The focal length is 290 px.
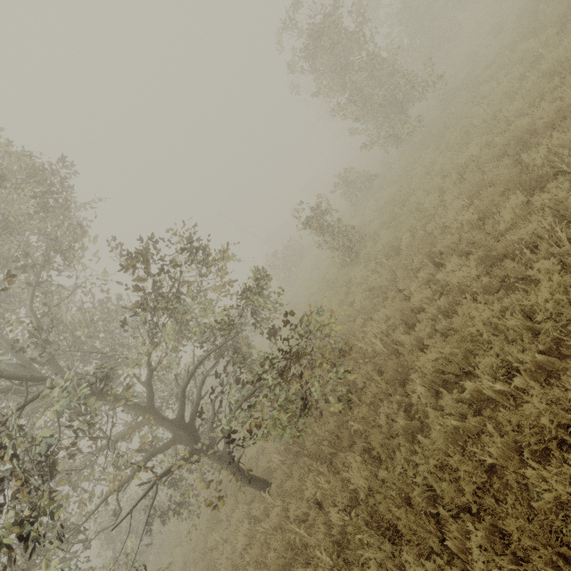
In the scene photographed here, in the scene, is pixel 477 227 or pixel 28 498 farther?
pixel 477 227

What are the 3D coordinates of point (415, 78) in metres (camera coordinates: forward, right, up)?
(10.97, 4.99, 7.94)

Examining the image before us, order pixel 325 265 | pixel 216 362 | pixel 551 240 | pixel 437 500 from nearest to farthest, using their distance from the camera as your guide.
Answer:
pixel 437 500, pixel 551 240, pixel 216 362, pixel 325 265

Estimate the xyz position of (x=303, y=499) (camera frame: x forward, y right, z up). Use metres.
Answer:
(5.97, 0.38, -4.47)

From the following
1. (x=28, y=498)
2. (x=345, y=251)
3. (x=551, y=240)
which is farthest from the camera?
(x=345, y=251)

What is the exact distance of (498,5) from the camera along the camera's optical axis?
1280 centimetres

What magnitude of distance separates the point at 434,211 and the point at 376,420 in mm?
5550

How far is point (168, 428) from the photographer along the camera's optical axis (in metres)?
6.64

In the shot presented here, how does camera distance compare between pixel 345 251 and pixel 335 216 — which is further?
pixel 335 216

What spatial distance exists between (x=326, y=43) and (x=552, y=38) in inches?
268

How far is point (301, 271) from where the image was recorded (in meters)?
20.7

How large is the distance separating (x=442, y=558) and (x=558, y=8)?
1191 cm

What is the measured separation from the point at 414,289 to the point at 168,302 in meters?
5.49

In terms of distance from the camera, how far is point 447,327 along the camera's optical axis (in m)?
5.38

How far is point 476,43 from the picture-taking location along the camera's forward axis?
12.6 m

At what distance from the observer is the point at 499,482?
3.31 m

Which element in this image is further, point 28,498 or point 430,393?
point 430,393

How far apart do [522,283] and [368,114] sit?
965 centimetres

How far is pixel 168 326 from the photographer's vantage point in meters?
5.55

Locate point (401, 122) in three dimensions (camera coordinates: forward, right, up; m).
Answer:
(11.24, 4.58, 6.41)

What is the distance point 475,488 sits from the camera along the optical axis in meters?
3.30

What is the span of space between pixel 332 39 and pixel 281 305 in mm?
10092

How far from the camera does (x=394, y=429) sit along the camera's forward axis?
4.83 meters
